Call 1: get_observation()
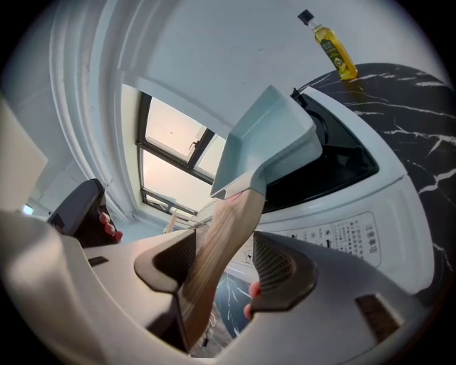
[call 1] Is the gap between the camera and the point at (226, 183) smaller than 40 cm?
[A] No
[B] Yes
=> [B]
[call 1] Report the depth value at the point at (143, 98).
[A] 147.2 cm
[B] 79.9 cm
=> [B]
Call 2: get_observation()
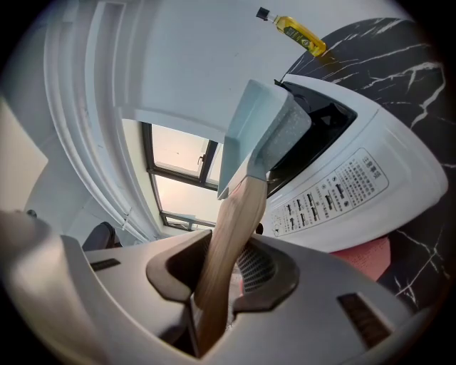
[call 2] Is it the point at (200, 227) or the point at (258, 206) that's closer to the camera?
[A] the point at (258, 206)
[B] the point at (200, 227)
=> [A]
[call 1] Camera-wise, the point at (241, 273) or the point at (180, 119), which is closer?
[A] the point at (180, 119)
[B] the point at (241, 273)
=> [B]
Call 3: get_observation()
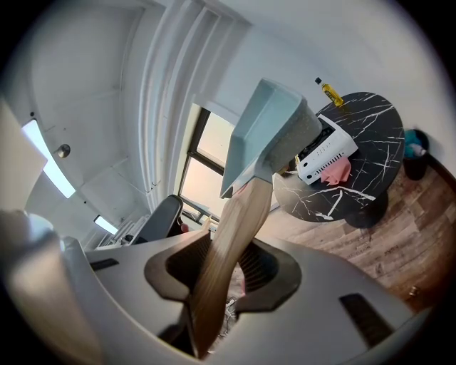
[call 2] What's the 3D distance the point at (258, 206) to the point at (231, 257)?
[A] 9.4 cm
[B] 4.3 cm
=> [B]
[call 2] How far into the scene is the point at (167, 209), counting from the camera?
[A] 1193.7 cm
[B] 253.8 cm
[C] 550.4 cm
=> [B]
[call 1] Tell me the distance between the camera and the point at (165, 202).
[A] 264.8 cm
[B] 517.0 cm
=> [A]
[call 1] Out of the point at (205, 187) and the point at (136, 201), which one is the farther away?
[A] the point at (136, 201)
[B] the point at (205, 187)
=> [A]
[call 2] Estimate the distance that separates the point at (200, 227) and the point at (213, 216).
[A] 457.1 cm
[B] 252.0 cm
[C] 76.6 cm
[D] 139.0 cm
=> [C]
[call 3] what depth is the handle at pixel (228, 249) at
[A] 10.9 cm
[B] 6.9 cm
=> [B]
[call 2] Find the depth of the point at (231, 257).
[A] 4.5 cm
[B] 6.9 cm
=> [B]
